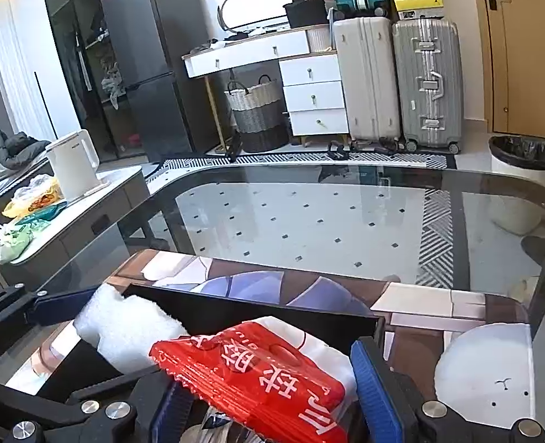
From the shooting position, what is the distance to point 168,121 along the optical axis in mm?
2214

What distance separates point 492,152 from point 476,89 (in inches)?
47.00

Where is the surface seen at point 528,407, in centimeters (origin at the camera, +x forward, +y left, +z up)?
(14.1, -16.0, -10.9)

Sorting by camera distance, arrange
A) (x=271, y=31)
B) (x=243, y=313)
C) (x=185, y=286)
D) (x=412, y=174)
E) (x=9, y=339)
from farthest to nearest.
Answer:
1. (x=271, y=31)
2. (x=412, y=174)
3. (x=185, y=286)
4. (x=243, y=313)
5. (x=9, y=339)

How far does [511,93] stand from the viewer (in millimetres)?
1606

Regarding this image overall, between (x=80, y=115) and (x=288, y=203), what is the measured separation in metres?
2.889

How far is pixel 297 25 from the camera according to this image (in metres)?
1.651

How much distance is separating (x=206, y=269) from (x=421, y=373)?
0.231 m

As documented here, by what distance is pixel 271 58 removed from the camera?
1767 millimetres

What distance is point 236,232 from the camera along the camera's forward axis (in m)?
0.435

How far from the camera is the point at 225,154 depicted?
2.209 meters

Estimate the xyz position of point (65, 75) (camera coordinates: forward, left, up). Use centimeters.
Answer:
(242.1, 182.8, 136.7)

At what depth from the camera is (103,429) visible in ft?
0.193

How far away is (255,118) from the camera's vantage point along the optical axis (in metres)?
1.988

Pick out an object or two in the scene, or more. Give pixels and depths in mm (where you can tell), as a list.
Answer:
- white round stool [487,365]: 178 mm
- glass table [509,205]
- foam block [128,326]

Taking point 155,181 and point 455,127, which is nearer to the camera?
point 455,127

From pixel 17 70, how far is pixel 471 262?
385.3cm

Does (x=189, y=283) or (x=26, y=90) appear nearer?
(x=189, y=283)
